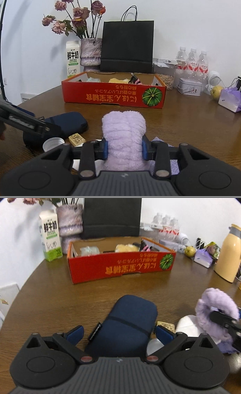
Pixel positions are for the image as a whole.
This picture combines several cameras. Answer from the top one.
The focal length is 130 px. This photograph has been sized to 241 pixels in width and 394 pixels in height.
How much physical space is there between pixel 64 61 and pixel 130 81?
0.591 metres

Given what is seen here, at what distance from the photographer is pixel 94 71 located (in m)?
0.653

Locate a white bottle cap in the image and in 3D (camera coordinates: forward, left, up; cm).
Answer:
[53, 143], at (19.1, 11.8, -7.8)

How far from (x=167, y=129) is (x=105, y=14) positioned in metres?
0.691

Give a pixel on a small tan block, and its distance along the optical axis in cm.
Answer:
(76,139), 21.0 cm

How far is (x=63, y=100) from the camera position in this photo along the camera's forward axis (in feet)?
1.316

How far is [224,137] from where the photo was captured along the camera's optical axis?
0.219 m

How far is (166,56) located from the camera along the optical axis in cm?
63.1

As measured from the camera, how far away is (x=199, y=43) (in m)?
0.552

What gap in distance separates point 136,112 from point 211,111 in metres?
0.371

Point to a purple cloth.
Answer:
(172,162)

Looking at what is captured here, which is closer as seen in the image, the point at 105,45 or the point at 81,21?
the point at 81,21

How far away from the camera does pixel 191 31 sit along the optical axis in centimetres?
54.5

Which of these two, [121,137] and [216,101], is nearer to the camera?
[121,137]

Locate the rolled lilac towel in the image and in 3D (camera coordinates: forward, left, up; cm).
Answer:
(124, 136), at (11.0, -0.3, -3.4)

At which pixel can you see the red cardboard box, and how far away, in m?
[115, 98], 0.377 m

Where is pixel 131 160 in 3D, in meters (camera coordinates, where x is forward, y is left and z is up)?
(0.100, -0.009, -0.053)

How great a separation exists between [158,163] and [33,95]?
1.215 meters

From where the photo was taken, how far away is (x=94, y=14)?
48.9 centimetres

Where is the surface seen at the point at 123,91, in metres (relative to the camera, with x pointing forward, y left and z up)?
(0.367, -0.007, 0.018)

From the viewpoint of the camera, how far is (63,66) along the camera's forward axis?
80.8 centimetres

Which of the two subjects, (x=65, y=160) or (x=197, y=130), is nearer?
(x=65, y=160)
